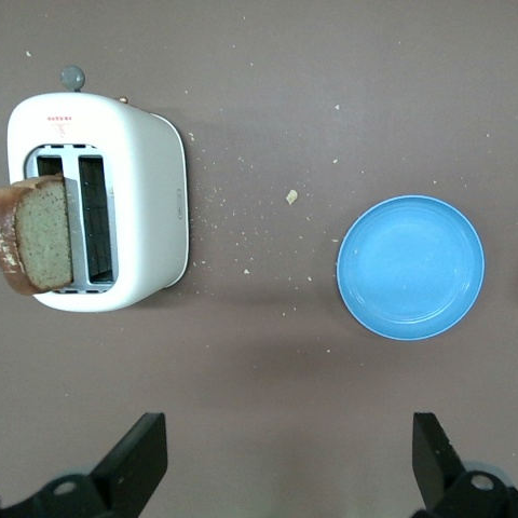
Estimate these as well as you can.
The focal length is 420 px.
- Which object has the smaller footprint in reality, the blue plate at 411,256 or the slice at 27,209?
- the slice
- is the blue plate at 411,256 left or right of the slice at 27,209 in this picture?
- right
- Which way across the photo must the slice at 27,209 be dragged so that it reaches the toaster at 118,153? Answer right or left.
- right
